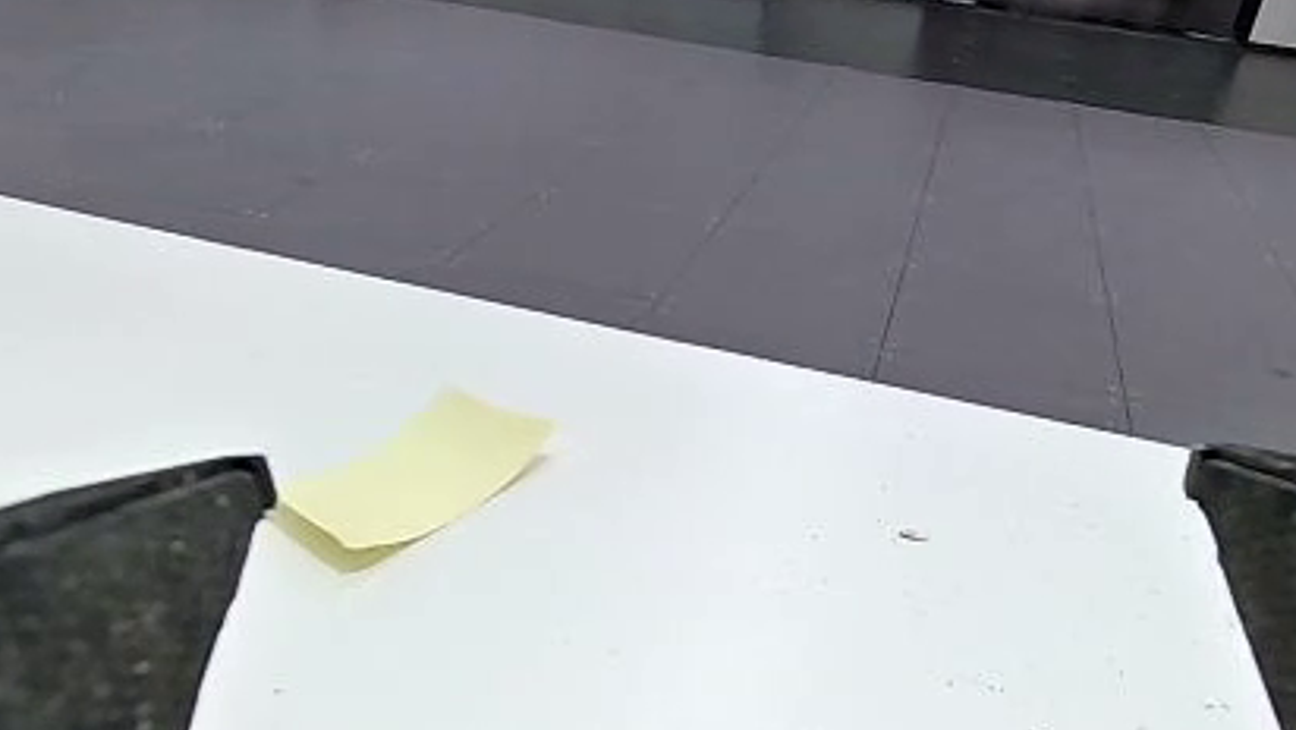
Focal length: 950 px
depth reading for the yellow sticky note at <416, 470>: 32.3 cm
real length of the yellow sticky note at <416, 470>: 8.4 cm
